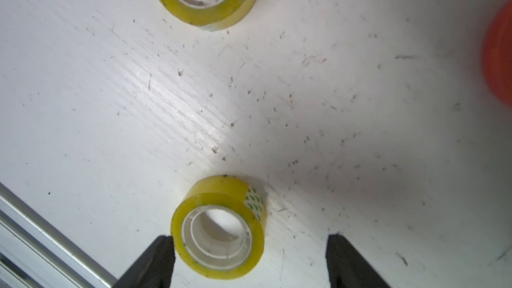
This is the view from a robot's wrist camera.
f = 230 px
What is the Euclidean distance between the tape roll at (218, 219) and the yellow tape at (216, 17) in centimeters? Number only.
10.2

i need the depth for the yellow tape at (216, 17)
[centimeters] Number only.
9.7

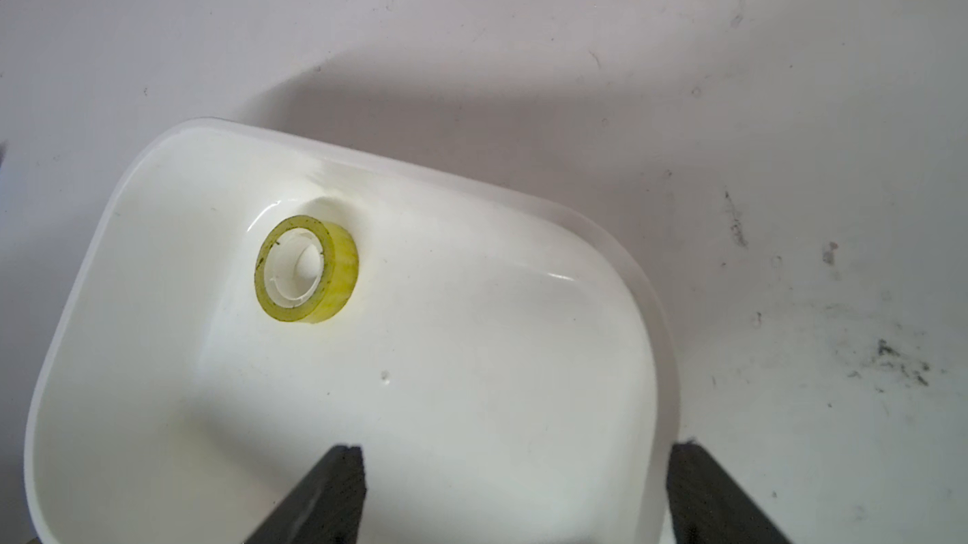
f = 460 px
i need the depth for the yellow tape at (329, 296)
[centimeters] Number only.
21.7

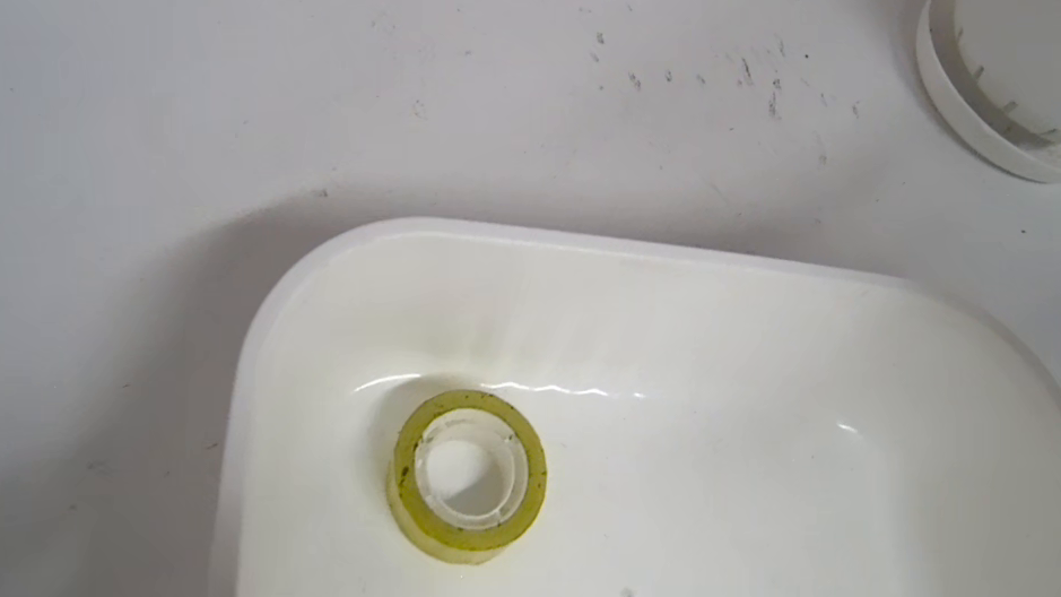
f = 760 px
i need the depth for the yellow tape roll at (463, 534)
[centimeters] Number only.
22.3

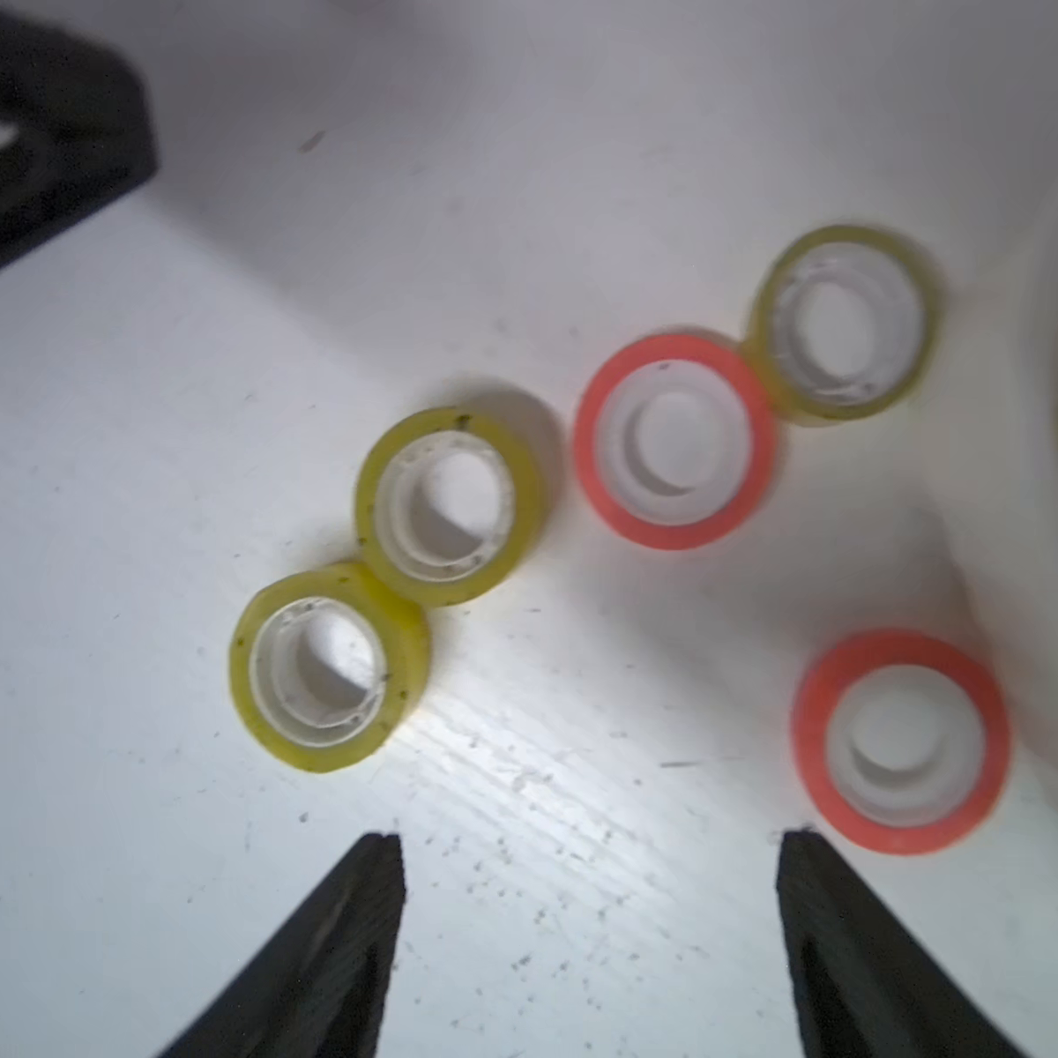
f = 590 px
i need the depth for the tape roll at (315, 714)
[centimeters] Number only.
15.9

